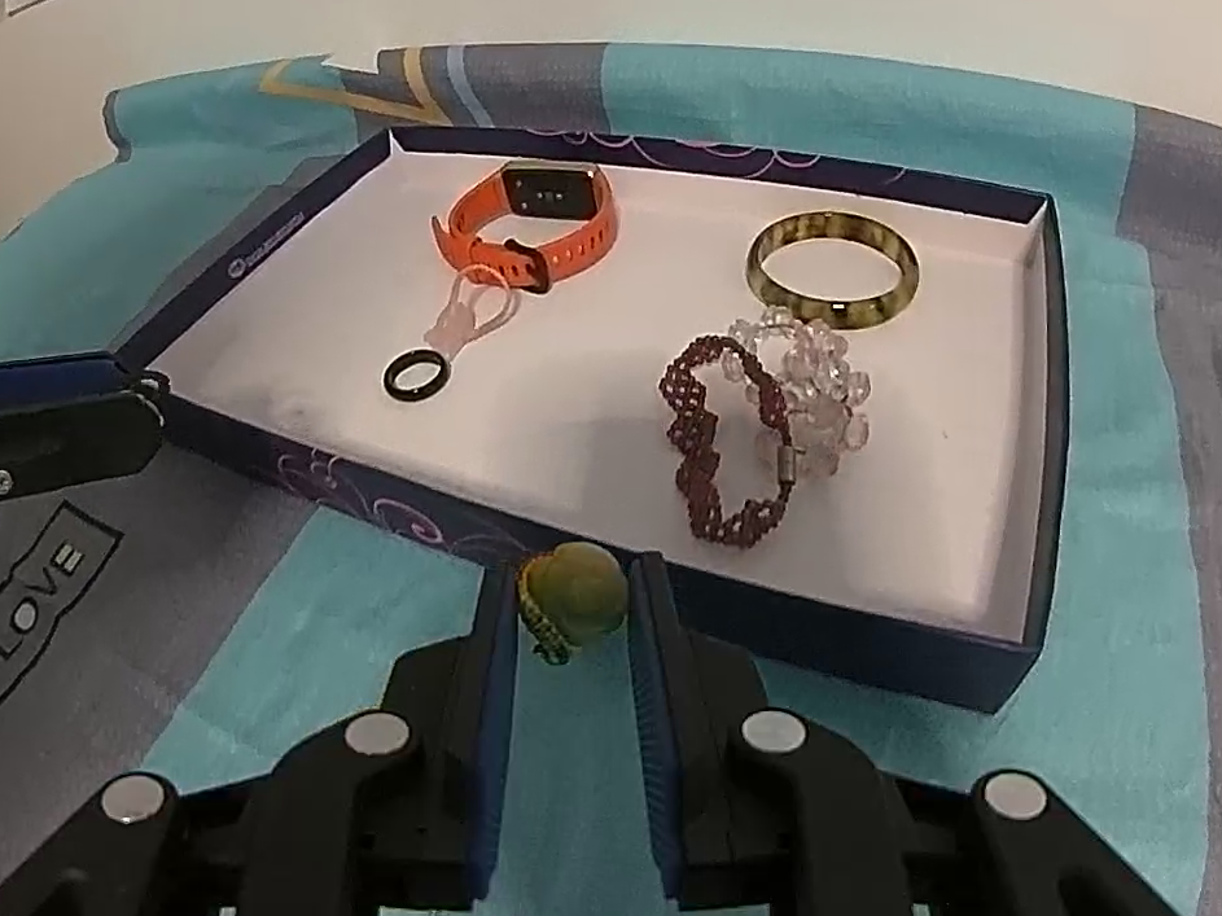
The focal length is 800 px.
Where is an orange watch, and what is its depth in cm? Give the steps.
Pixel: (535, 192)
Opposite edges: (454, 267), (607, 183)
Size in pixels = √((607 − 454)² + (267 − 183)²) = 175 px
Actual size ≈ 6.9 cm
Distance = focal length × actual size ÷ size in pixels = 800 × 6.9 ÷ 175 = 31.5 cm
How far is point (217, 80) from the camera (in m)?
0.49
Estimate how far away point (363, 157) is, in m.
0.36
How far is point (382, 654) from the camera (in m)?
0.19
